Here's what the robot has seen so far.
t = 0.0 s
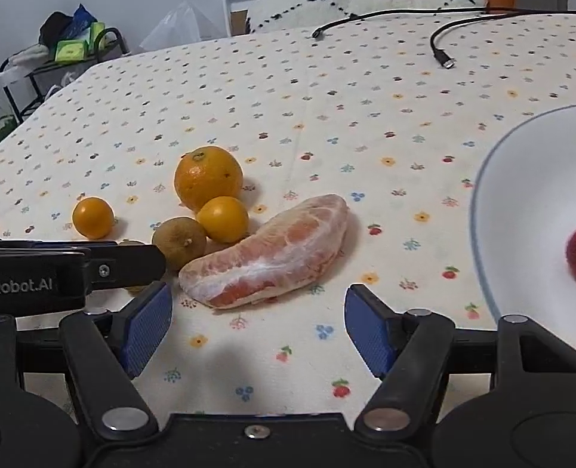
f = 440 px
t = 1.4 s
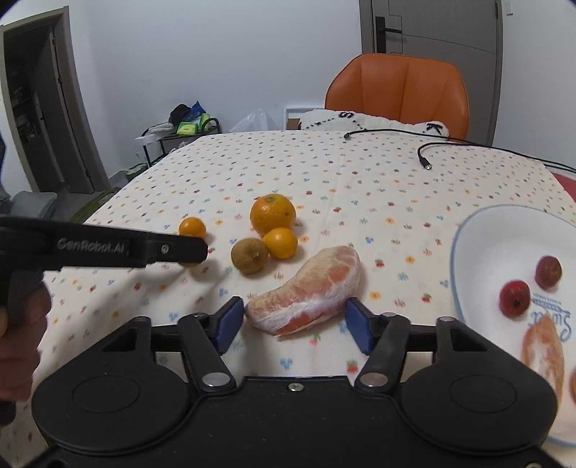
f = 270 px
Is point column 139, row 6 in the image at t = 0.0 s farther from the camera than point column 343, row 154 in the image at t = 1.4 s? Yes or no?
yes

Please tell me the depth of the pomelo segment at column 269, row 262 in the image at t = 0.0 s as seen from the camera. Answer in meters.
approximately 0.194 metres

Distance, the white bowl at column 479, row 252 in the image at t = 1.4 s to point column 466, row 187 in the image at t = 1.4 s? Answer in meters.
approximately 0.149 metres

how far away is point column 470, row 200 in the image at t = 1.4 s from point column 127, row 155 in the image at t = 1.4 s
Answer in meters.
approximately 2.765 metres

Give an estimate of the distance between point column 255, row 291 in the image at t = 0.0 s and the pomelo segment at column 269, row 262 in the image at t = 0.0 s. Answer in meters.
approximately 0.014 metres

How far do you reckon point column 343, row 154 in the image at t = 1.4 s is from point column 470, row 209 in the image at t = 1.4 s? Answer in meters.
approximately 0.197 metres

